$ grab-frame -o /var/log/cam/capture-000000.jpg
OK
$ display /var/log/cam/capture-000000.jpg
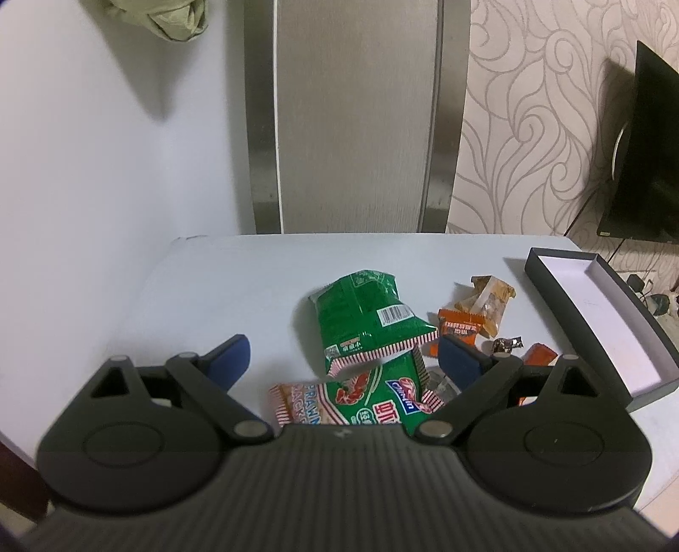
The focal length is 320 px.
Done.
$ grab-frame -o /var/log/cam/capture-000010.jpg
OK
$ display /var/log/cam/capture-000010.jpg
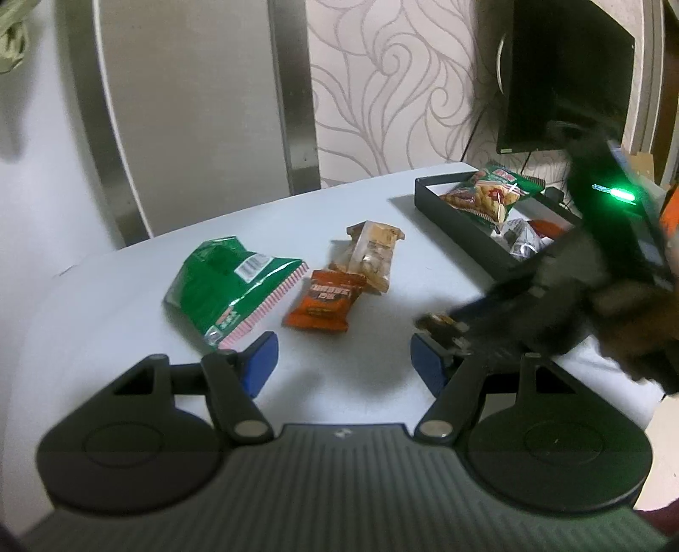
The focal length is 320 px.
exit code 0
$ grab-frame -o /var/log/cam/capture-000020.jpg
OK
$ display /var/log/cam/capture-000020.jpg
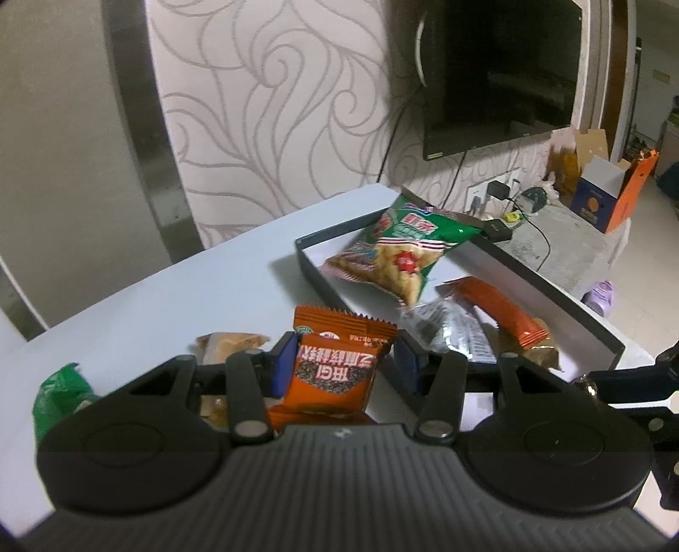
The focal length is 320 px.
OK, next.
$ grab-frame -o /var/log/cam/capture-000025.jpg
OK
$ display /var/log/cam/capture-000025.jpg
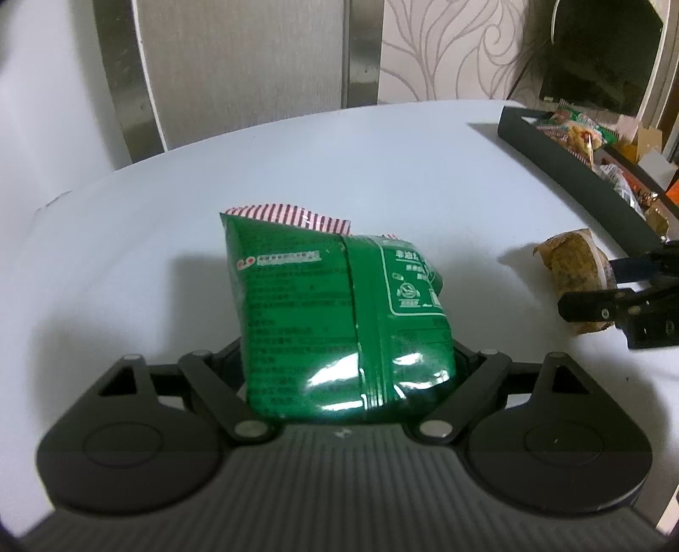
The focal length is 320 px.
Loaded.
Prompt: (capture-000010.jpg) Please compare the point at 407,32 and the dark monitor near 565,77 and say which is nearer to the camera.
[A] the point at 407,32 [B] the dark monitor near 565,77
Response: A

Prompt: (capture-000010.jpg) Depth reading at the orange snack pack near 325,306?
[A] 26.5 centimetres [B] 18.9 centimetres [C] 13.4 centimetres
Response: A

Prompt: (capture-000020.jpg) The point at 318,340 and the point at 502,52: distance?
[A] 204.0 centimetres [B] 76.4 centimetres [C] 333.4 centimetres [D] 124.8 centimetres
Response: B

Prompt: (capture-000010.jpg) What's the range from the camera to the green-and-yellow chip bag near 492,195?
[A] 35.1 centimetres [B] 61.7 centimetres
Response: A

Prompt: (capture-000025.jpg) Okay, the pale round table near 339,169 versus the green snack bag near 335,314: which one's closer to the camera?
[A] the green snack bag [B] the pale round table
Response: A

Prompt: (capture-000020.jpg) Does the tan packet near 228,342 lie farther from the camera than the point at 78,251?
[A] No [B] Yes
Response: A

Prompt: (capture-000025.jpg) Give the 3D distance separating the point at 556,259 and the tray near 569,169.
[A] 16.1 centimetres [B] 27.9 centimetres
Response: A

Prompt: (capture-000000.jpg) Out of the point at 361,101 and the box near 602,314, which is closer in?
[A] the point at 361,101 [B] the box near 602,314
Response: B

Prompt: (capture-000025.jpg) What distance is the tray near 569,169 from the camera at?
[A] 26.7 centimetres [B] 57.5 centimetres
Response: A

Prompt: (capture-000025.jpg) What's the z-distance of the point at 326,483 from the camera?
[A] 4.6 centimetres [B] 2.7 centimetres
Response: A

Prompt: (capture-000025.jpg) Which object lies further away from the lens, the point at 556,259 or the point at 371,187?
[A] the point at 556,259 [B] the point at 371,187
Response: B

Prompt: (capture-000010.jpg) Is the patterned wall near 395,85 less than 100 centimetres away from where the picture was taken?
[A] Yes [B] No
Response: A

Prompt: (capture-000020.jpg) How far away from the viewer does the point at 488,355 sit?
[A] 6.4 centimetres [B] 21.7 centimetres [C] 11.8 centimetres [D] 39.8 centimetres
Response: B

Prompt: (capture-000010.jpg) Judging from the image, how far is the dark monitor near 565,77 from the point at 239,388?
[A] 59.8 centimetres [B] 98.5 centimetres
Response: B

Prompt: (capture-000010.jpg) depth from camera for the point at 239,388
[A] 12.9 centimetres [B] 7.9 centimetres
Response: B

